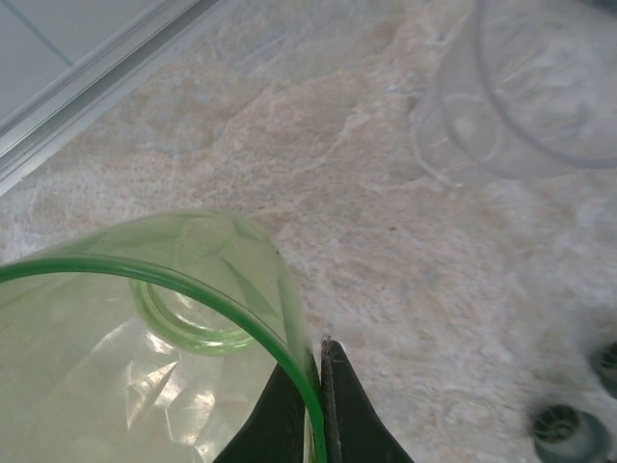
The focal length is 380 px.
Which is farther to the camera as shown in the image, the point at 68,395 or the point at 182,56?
the point at 182,56

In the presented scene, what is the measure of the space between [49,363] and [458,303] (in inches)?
7.52

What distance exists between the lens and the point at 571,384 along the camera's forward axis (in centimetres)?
21.5

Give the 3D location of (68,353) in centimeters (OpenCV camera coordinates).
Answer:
(-7.1, 3.6, 11.1)

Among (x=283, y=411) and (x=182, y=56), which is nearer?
(x=283, y=411)

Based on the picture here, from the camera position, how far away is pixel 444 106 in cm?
21.9

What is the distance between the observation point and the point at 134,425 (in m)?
0.117

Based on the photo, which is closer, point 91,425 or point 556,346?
point 91,425

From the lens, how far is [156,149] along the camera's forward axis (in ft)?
0.666

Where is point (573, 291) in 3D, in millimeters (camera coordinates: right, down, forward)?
(156, 34, 219)

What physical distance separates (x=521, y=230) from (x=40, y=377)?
0.764 ft

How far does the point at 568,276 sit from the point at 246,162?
0.648 feet

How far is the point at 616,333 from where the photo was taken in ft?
0.721

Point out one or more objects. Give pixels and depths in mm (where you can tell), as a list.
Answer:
- clear cup (540,87)
- desk (386,212): 212 mm
- green cup (145,318)

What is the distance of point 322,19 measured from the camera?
0.707 ft

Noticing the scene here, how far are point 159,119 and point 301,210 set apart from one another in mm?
92

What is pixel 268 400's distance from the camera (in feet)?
0.213

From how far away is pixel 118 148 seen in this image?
0.660 ft
